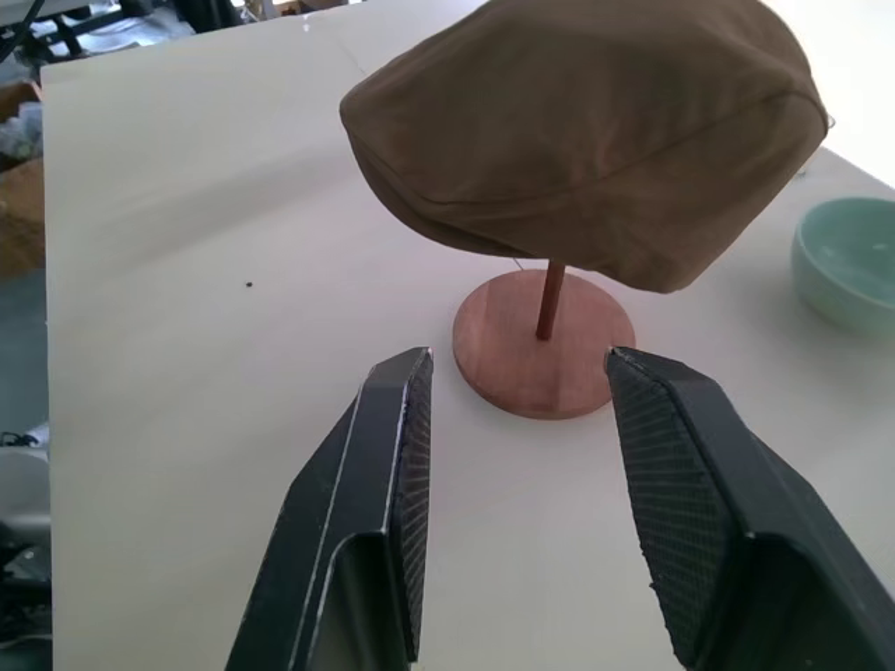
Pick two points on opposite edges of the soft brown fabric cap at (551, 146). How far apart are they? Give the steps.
Actual span ≈ 20.5 cm
Edges: (353, 146), (817, 146)
Span in pixels = 817 - 353 = 464 px
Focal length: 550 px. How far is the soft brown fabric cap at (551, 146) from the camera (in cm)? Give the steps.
Distance = focal length * actual span / span in pixels = 550 * 20.5 / 464 = 24.3 cm
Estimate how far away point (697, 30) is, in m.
0.219
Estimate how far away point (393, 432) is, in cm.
7.0
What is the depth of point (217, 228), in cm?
52.5
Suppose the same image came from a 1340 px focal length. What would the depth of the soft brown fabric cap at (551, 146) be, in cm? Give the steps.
Distance = focal length * actual span / span in pixels = 1340 * 20.5 / 464 = 59.2 cm
